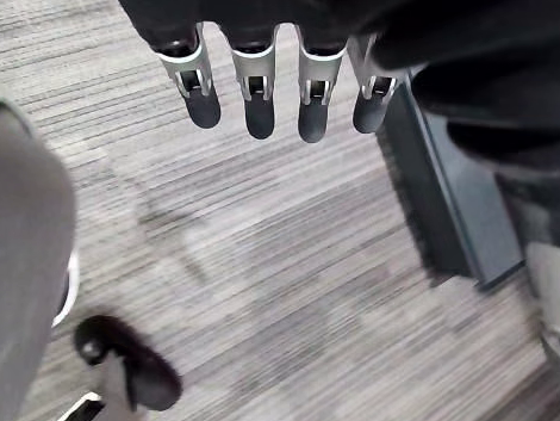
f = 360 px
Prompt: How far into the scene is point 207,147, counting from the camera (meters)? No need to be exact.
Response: Maybe 0.63 m.

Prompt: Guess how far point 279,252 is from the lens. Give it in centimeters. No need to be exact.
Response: Estimated at 66 cm.

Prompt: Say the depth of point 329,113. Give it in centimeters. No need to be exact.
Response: Somewhere near 69 cm.

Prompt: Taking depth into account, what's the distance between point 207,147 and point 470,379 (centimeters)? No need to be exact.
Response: Close to 73 cm.

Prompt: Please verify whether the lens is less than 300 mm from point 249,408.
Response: Nope.

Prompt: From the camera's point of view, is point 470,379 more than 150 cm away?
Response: Nope.

